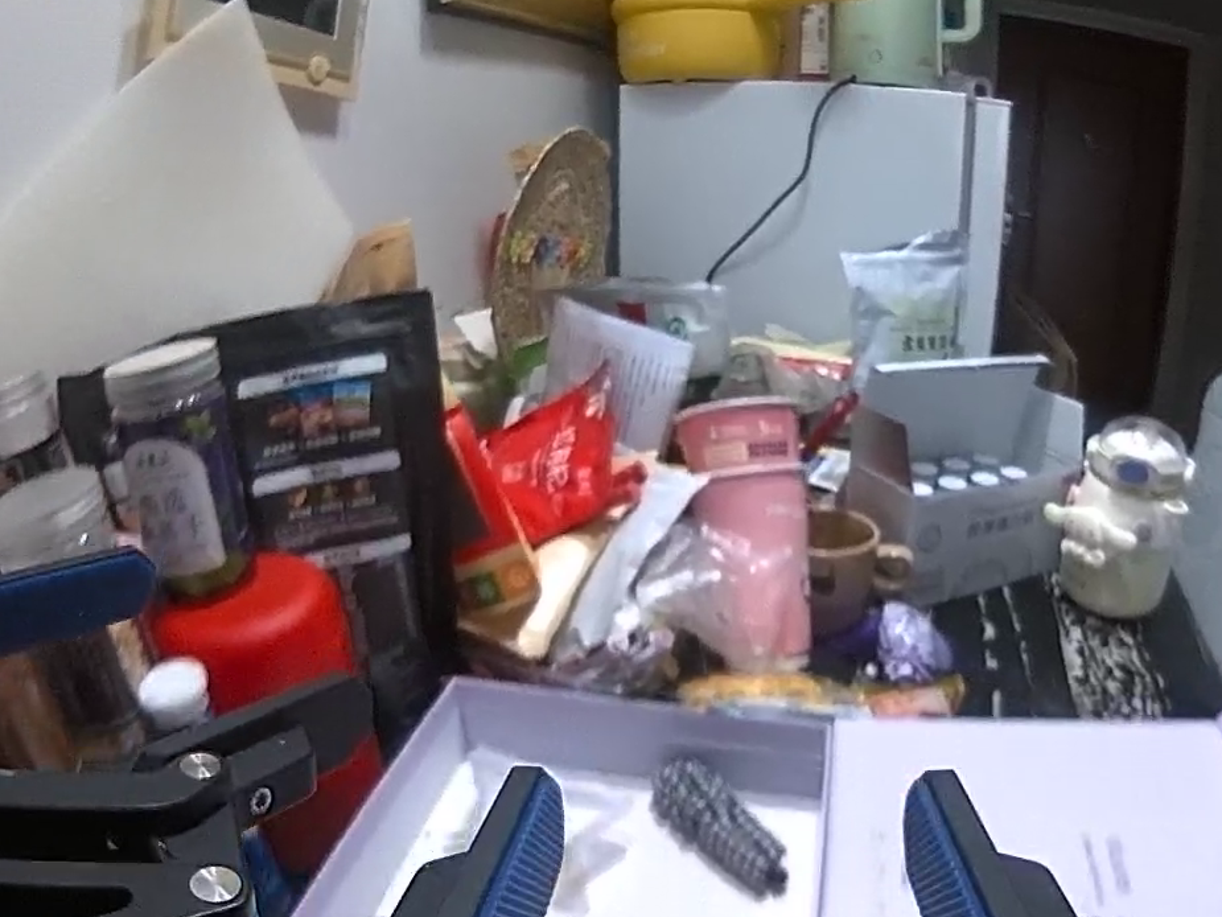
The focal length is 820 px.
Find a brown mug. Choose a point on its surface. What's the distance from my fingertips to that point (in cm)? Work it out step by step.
Where the fingertips would meet: at (740, 794), depth ≈ 12.9 cm
Brown mug: at (850, 559), depth ≈ 57.9 cm
Forward = object depth − fingertip depth = 57.9 − 12.9 = 45.0 cm
Right of the fingertips ≈ 8.2 cm
Down from the fingertips ≈ -4.4 cm
Straight-line distance = √(forward² + right² + down²) = √(45.0² + 8.2² + (-4.4)²) = 46.0 cm
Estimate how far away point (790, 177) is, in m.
0.948
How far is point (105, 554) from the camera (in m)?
0.156
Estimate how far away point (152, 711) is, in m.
0.281
